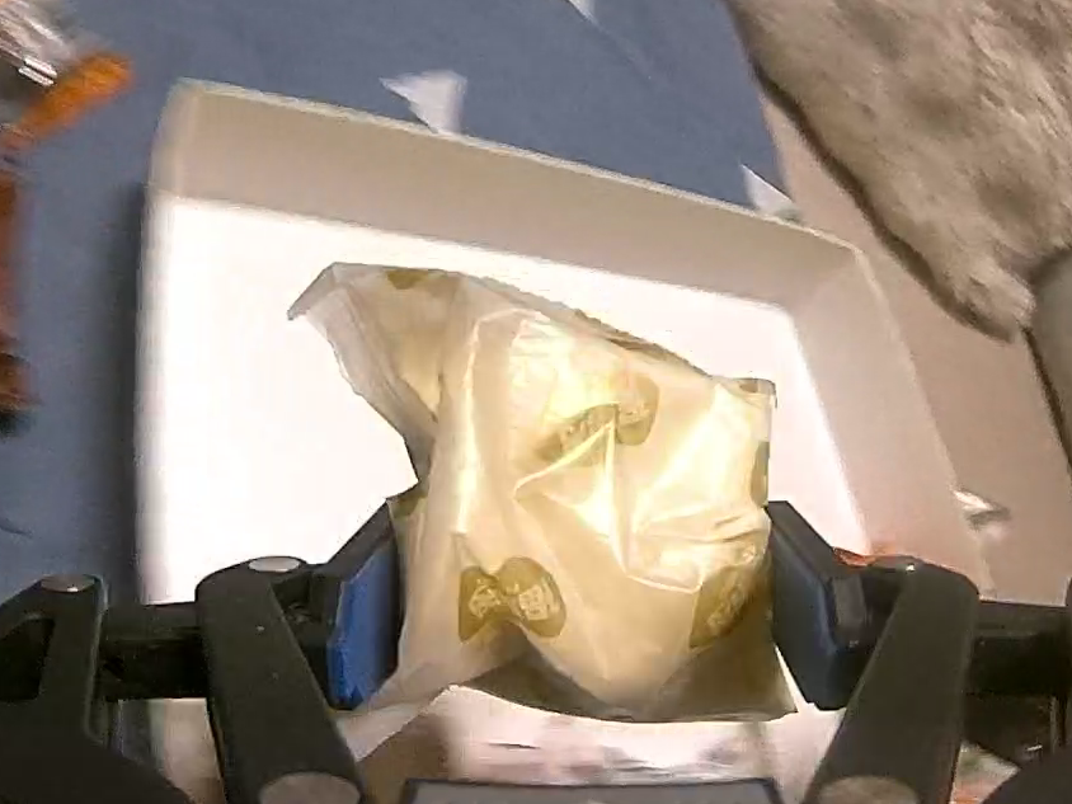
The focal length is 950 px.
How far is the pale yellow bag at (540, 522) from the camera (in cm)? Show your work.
Actual span ≈ 5.9 cm
Edges: (530, 296), (549, 702)
Span in the image = √((549 - 530)² + (702 - 296)²) = 406 px
Distance from the camera = focal length × actual span / span in the image = 950 × 5.9 / 406 = 13.8 cm
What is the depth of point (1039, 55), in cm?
53.8
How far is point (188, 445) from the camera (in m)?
0.267
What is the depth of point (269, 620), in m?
0.087
